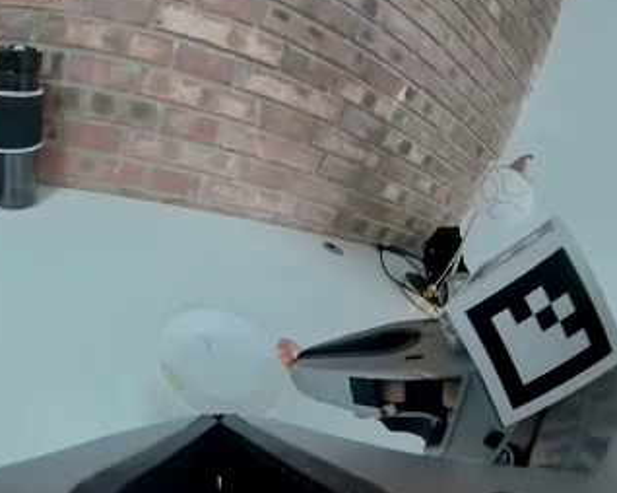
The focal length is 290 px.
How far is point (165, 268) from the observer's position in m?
0.379

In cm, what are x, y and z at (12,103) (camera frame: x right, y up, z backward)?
(-36.3, 20.6, -23.9)

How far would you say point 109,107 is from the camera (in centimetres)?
40.3

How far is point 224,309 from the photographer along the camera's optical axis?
14.48 inches

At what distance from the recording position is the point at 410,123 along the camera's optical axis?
723 millimetres

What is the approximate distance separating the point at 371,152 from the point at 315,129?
16.8 cm

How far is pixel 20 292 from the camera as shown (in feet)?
0.708

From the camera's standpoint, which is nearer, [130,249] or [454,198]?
[130,249]

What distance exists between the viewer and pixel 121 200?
478 millimetres

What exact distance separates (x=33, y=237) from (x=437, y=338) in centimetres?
46.8

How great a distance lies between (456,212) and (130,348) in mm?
1052

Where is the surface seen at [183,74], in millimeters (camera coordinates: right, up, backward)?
(-195, 302, -439)

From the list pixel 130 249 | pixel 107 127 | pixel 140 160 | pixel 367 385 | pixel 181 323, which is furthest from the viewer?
pixel 140 160

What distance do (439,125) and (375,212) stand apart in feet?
0.937

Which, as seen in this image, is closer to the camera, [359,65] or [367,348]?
[367,348]

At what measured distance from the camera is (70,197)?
409mm

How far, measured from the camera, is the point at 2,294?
0.199 m

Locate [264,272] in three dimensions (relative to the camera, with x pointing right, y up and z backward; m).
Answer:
(-0.073, -0.044, -0.497)

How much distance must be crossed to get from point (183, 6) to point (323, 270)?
538 millimetres

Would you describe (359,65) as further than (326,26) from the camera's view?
Yes

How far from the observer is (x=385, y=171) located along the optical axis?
2.525 ft

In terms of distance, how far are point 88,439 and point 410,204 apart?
903mm

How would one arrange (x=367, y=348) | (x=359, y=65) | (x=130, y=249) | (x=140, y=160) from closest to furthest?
(x=367, y=348), (x=130, y=249), (x=140, y=160), (x=359, y=65)
